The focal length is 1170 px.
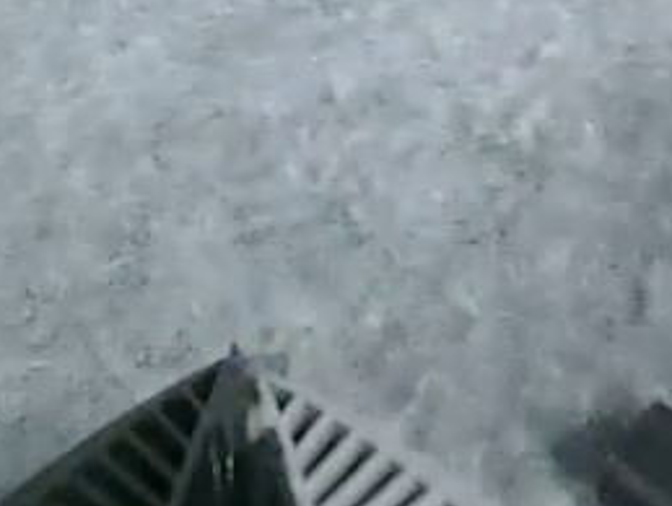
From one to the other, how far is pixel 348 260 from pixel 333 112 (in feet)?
0.115

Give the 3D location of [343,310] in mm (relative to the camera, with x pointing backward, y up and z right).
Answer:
(-209, -10, 1)

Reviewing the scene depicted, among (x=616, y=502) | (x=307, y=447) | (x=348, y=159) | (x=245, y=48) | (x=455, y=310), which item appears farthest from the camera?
(x=245, y=48)

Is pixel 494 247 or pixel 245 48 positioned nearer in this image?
pixel 494 247

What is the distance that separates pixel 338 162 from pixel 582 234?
0.049 meters

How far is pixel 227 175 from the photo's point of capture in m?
0.230

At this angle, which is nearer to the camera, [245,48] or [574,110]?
[574,110]

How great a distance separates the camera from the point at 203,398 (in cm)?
12.8

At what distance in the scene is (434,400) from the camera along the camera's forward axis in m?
0.197

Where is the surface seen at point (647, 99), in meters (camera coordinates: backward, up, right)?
(-0.220, 0.029, 0.059)

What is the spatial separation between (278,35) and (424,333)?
0.079 meters

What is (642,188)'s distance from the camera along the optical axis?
210 mm

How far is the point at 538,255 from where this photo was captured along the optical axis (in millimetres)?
207

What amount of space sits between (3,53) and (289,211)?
8.4cm

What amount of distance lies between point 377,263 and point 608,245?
0.041 m

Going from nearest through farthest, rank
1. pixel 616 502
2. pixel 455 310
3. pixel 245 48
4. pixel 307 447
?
pixel 307 447, pixel 616 502, pixel 455 310, pixel 245 48

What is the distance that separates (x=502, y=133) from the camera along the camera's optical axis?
0.222 metres

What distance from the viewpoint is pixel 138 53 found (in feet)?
0.827

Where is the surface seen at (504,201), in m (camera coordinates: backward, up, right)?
(-0.214, 0.010, 0.031)

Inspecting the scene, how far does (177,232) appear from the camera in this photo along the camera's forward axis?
22.5 centimetres

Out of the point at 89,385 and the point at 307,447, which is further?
the point at 89,385

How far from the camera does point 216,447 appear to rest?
119mm

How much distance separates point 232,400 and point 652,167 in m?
0.115
